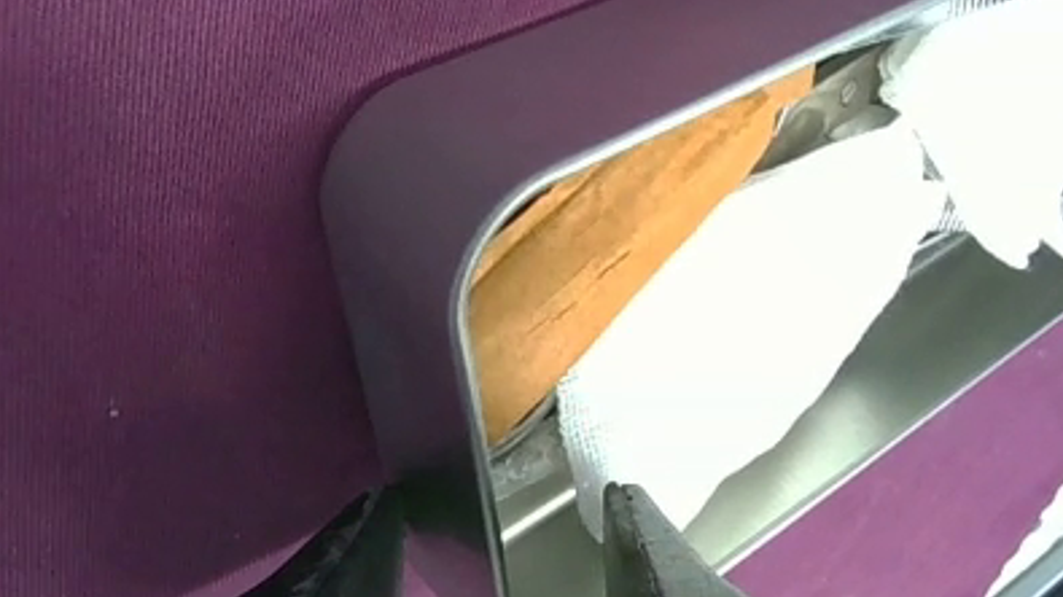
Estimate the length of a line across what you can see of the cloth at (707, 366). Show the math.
Physical size ≈ 7.9 cm
Endpoints: (578, 506), (914, 143)
Size in pixels = √((914 - 578)² + (506 - 143)²) = 495 px
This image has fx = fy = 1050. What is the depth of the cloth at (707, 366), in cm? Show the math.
Depth = focal length · physical size / size in pixels = 1050 · 7.9 / 495 = 16.8 cm
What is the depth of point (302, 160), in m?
0.12
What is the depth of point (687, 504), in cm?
16.4
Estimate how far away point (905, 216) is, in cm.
17.3
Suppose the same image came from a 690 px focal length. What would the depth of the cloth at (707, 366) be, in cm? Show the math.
Depth = focal length · physical size / size in pixels = 690 · 7.9 / 495 = 11.0 cm
